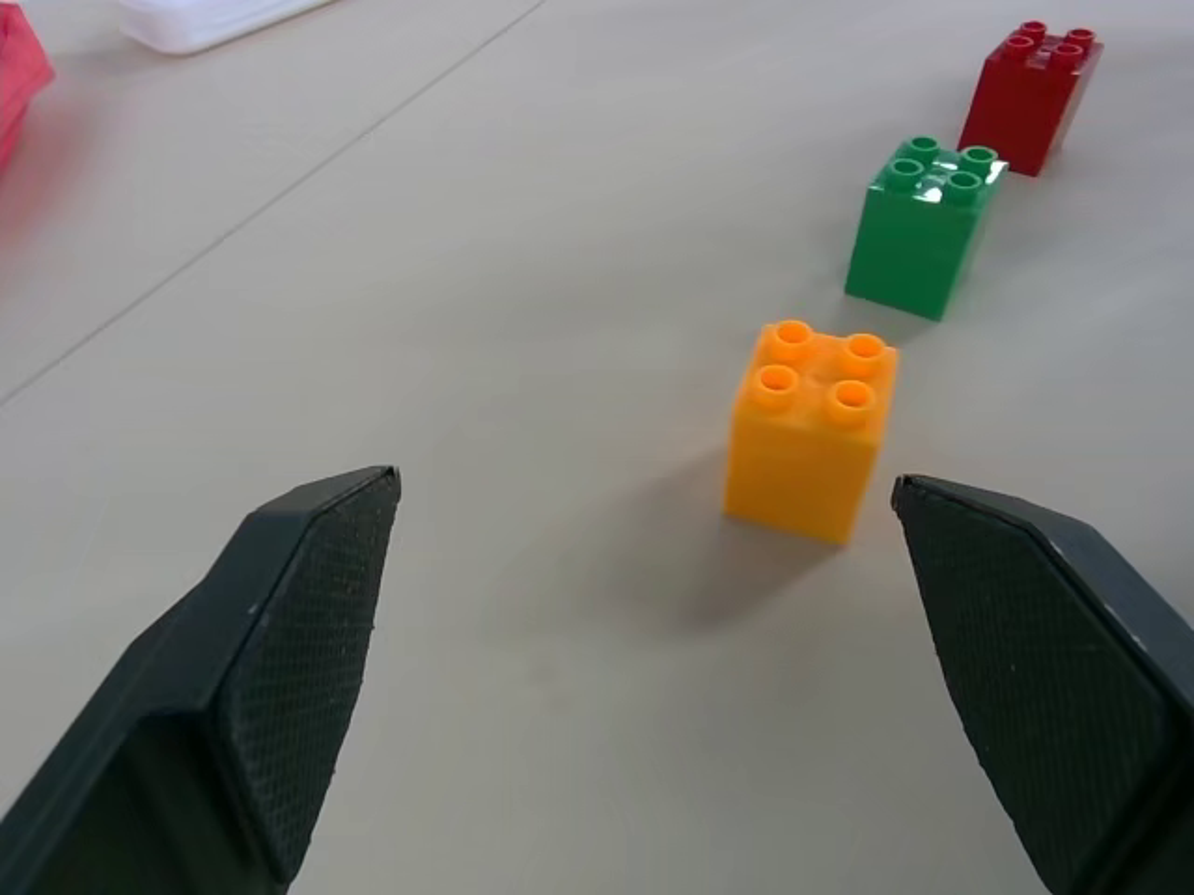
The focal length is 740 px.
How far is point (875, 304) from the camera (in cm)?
22.6
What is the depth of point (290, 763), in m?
0.066
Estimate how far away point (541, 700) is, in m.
0.148
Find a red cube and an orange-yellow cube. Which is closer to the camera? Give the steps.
Red cube: at (1038, 73), depth ~ 25.2 cm
Orange-yellow cube: at (814, 392), depth ~ 15.6 cm
Comparison: 15.6 < 25.2
Answer: orange-yellow cube
